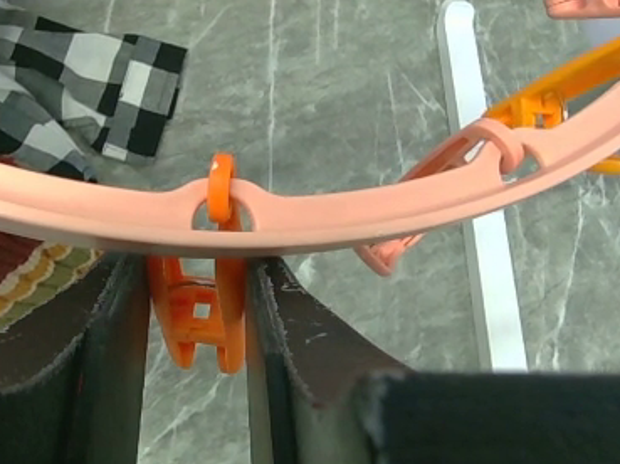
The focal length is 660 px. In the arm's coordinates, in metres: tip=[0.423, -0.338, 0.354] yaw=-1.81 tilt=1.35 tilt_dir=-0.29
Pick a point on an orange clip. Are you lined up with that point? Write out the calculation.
Orange clip: at (180, 295)
Where the gripper would land, going straight down: (201, 247)
Gap right in the image ≈ -0.004 m
Gap up in the image ≈ -0.011 m
Image right, in the arm's axes = (cos(yaw), sin(yaw)) = (cos(-1.81), sin(-1.81)) = (-0.237, -0.972)
Image up, in the arm's axes = (-sin(yaw), cos(yaw)) = (0.972, -0.237)
Move = gap right · image right + gap up · image up = -0.004 · (-0.237, -0.972) + (-0.011) · (0.972, -0.237) = (-0.010, 0.006) m
New position = tip + move = (0.423, -0.338) + (-0.010, 0.006) = (0.413, -0.332) m
Distance to move = √((-0.010)² + 0.006²) = 0.012 m
Lined up (within 0.02 m)? 0.012 < 0.02, so yes
